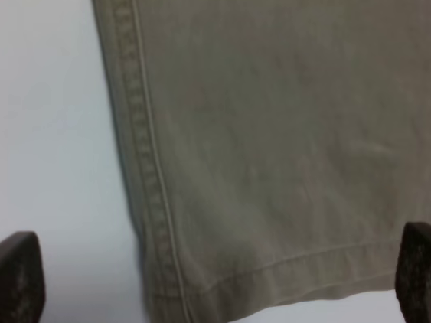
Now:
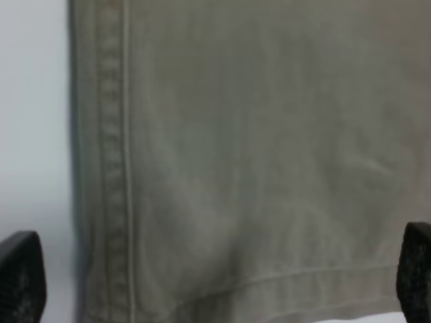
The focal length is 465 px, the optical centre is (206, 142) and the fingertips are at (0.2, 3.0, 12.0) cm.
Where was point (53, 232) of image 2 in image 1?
[114, 230]
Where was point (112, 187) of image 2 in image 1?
[152, 190]
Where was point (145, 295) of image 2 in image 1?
[189, 272]
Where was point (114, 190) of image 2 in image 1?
[153, 193]
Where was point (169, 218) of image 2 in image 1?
[199, 210]
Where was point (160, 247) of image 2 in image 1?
[196, 234]
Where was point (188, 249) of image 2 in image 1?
[219, 234]
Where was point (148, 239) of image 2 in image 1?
[185, 228]
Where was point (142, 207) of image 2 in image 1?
[176, 204]
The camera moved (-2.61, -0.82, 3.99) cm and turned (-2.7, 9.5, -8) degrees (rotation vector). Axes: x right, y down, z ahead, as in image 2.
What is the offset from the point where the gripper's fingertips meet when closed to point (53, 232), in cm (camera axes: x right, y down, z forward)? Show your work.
Match in image 1: (114, 230)
Lens distortion: small
With the camera's turn undone = (114, 230) rotated by (2.7, -9.5, 8) degrees = (21, 192)
Shift in y = 192 - 232 = -40 px
Pixels from centre = 192 - 142 = 50 px
Depth = (focal length × move down - pixels from centre × move ahead) / shift = (465 × (-0.82) - 50 × 3.99) / (-40) = (-381.3 - 199.5) / (-40) = -580.8 / (-40) = 14.5 cm
Right of the camera = (x - centre x) × depth / focal length = (53 - 206) × 14.5 / 465 = -4.8 cm
Down from the camera = (y - centre y) × depth / focal length = (232 - 142) × 14.5 / 465 = 2.8 cm
Offset = (right, down, depth) - fingertips = (-4.8, 2.8, 14.5) - (0.2, 3.0, 12.0) = (-5.0, -0.2, 2.5) cm
Between the fingers? no
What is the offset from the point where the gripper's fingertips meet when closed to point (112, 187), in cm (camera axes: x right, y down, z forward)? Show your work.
Match in image 1: (152, 190)
Lens distortion: small
With the camera's turn undone = (152, 190) rotated by (2.7, -9.5, 8) degrees = (67, 156)
Shift in x = 67 - 112 = -45 px
Pixels from centre = 67 - 206 = -139 px
Depth = (focal length × move right - pixels from centre × move ahead) / shift = (465 × (-2.61) - (-139) × 3.99) / (-45) = (-1213.65 - (-554.61)) / (-45) = -659.04 / (-45) = 14.6 cm
Right of the camera = (x - centre x) × depth / focal length = (112 - 206) × 14.6 / 465 = -3.0 cm
Down from the camera = (y - centre y) × depth / focal length = (187 - 142) × 14.6 / 465 = 1.4 cm
Offset = (right, down, depth) - fingertips = (-3.0, 1.4, 14.6) - (0.2, 3.0, 12.0) = (-3.2, -1.6, 2.6) cm
Between the fingers? no
